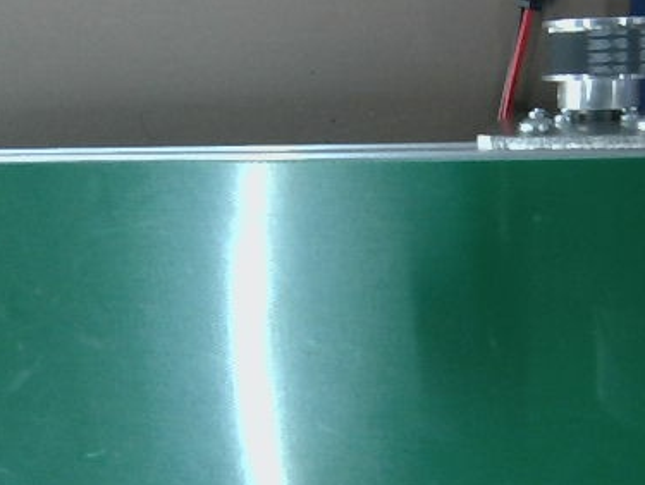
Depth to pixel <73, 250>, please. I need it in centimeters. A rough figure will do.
21
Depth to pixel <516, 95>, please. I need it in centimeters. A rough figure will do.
23
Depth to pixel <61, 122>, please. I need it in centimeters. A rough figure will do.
28
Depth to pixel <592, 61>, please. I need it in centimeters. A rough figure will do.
18
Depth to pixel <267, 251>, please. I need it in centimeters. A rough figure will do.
19
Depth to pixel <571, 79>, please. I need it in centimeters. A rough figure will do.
19
